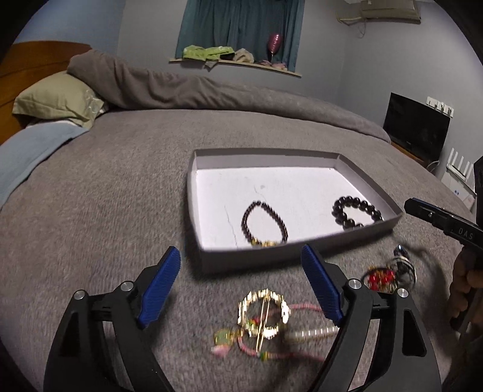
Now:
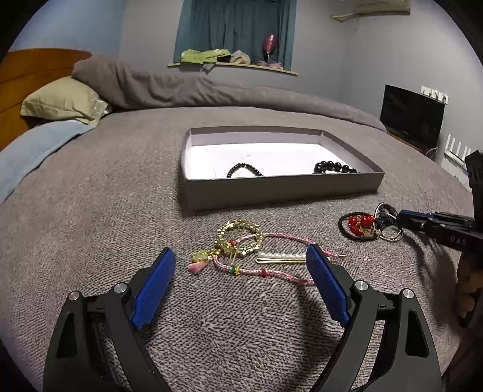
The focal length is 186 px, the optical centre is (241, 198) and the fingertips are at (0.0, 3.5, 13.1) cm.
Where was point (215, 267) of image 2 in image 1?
[240, 349]
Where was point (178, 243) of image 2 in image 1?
[194, 317]
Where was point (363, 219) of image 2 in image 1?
[383, 278]
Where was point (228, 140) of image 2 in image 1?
[237, 164]
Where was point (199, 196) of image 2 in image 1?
[215, 263]
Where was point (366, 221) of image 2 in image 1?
[387, 281]
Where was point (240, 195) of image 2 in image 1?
[260, 260]
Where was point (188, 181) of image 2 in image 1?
[203, 251]
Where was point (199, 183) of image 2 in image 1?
[217, 254]
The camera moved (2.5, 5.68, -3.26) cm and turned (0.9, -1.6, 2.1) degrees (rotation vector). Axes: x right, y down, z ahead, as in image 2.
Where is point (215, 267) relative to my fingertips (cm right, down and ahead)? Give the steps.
Match in image 1: (240, 349)
Lens distortion: too large to triangulate
Estimated depth ≈ 12.9 cm
Right of the camera ≈ -1.9 cm
Down from the camera ≈ 5.0 cm
Offset = (right, down, depth) − fingertips = (-1.9, 5.0, 12.9) − (0.0, 3.5, 13.1) = (-1.9, 1.5, -0.2) cm
Is that point where the fingertips would close? maybe
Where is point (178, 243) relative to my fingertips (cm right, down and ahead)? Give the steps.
Match in image 1: (194, 317)
Lens distortion: too large to triangulate
Estimated depth ≈ 14.5 cm
Right of the camera ≈ -5.3 cm
Down from the camera ≈ 3.7 cm
Offset = (right, down, depth) − fingertips = (-5.3, 3.7, 14.5) − (0.0, 3.5, 13.1) = (-5.3, 0.2, 1.4) cm
Is that point where the fingertips would close? no
